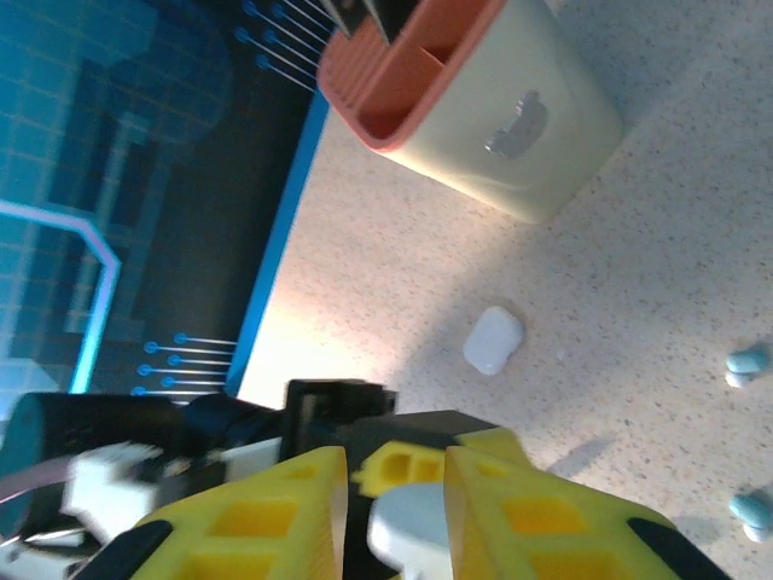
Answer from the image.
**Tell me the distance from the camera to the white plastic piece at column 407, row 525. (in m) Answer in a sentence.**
The white plastic piece at column 407, row 525 sits about 0.118 m away.

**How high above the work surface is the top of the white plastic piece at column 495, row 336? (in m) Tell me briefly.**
Its top is 0.020 m up.

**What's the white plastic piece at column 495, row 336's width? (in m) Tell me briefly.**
I'd put it at 0.040 m.

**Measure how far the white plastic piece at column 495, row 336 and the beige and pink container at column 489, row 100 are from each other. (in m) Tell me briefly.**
~0.211 m

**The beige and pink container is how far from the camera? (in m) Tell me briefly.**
Looks like 0.290 m.

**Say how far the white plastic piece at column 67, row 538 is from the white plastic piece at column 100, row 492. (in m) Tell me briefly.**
That's roughly 0.075 m.

